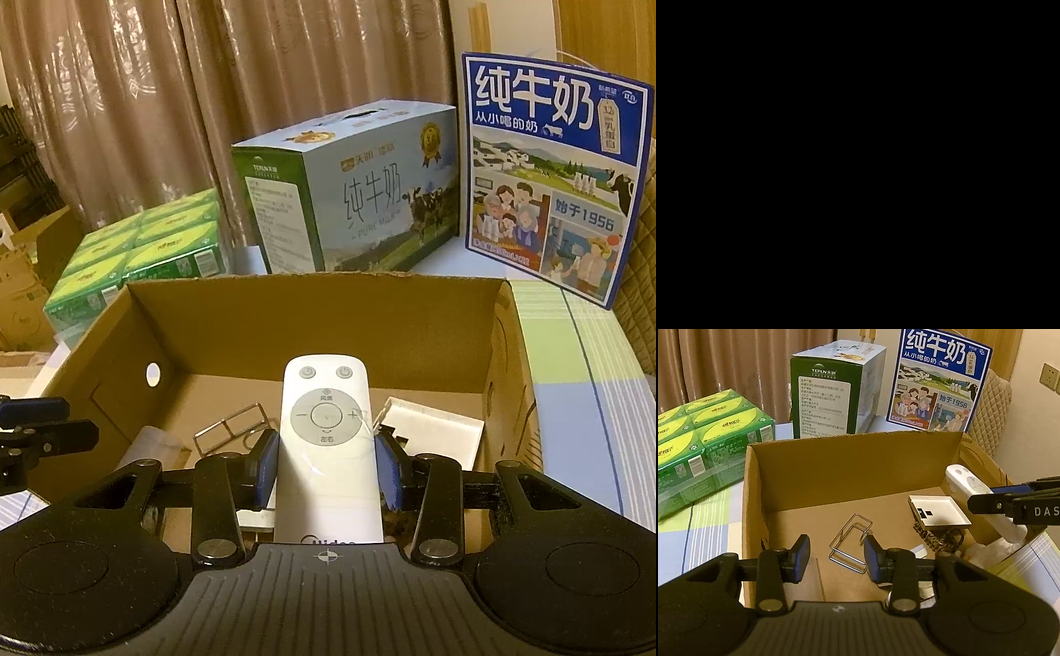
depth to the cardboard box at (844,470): 322 mm
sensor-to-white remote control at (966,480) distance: 223 mm
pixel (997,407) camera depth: 710 mm
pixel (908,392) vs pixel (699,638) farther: Pixel (908,392)
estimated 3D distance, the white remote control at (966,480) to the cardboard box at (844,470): 168 mm
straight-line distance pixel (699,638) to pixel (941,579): 83 mm
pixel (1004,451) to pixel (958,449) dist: 731 mm
